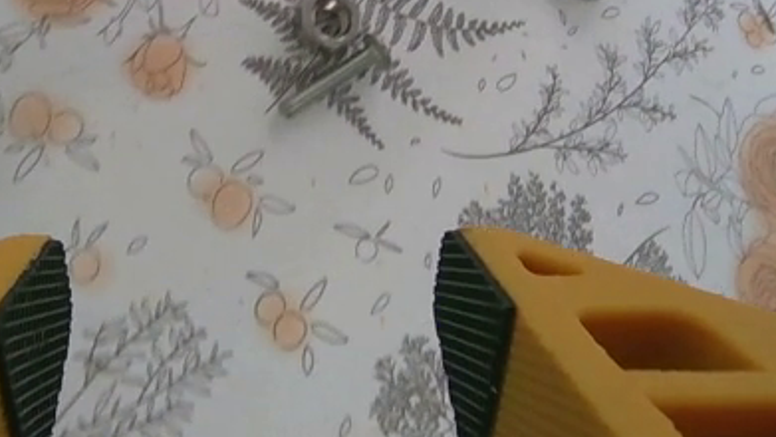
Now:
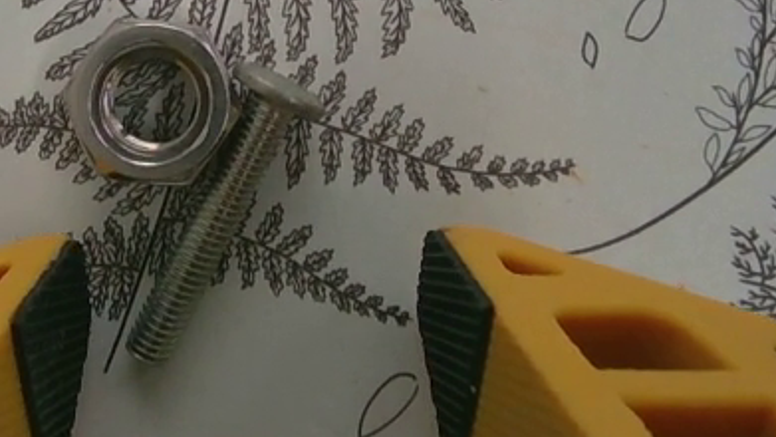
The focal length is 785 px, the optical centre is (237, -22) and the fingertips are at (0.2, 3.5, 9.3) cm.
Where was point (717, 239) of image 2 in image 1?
[504, 175]
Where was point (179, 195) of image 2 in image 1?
[316, 63]
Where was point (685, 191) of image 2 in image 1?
[498, 151]
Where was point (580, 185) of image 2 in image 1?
[461, 130]
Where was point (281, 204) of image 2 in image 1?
[352, 83]
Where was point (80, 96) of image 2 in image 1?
[305, 5]
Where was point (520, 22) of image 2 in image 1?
[460, 63]
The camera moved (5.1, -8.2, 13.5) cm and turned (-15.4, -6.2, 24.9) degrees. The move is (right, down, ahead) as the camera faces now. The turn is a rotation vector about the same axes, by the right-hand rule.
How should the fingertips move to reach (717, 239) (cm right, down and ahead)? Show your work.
In image 1: (504, 175)
Lens distortion: small
Corrected for the turn = (504, 175) rotated by (15.4, 6.2, -24.9) degrees = (613, -183)
Parallax in y = -183 − 239 = -422 px
Pixels from centre = -183 − (-22) = -161 px
Depth = (focal length × move down − pixels from centre × move ahead) ÷ parallax = (785 × (-8.2) − (-161) × 13.5) ÷ (-422) = (-6437 − (-2173.5)) ÷ (-422) = -4263.5 ÷ (-422) = 10.1 cm
Right of the camera = (x − centre x) × depth ÷ focal length = (717 − 237) × 10.1 ÷ 785 = 6.2 cm
Down from the camera = (y − centre y) × depth ÷ focal length = (239 − (-22)) × 10.1 ÷ 785 = 3.4 cm
From the fingertips = (right, down, depth) − fingertips = (6.2, 3.4, 10.1) − (0.2, 3.5, 9.3) = (6.0, -0.1, 0.8) cm
Between the fingers? no
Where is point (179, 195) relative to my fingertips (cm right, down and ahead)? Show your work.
In image 1: (316, 63)
Lens distortion: small
Corrected for the turn = (316, 63) rotated by (15.4, 6.2, -24.9) degrees = (386, -205)
Parallax in y = -205 − 195 = -400 px
Pixels from centre = -205 − (-22) = -183 px
Depth = (focal length × move down − pixels from centre × move ahead) ÷ parallax = (785 × (-8.2) − (-183) × 13.5) ÷ (-400) = (-6437 − (-2470.5)) ÷ (-400) = -3966.5 ÷ (-400) = 9.9 cm
Right of the camera = (x − centre x) × depth ÷ focal length = (179 − 237) × 9.9 ÷ 785 = -0.7 cm
Down from the camera = (y − centre y) × depth ÷ focal length = (195 − (-22)) × 9.9 ÷ 785 = 2.7 cm
From the fingertips = (right, down, depth) − fingertips = (-0.7, 2.7, 9.9) − (0.2, 3.5, 9.3) = (-0.9, -0.8, 0.6) cm
Between the fingers? maybe
